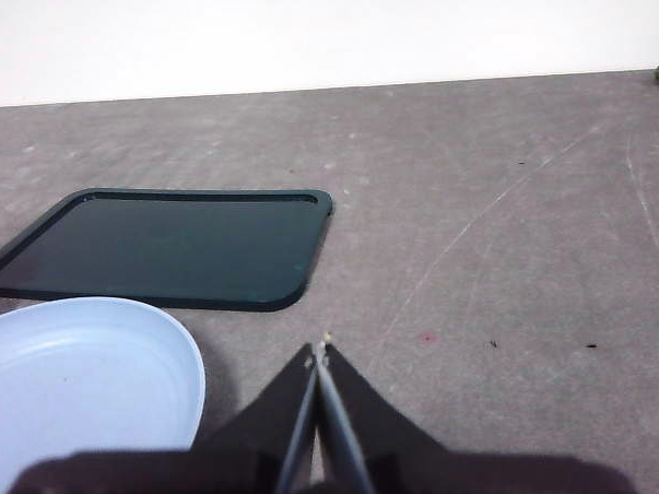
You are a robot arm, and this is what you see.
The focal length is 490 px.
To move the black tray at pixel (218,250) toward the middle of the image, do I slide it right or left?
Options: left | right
right

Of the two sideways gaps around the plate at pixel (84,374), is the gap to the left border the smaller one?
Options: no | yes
yes

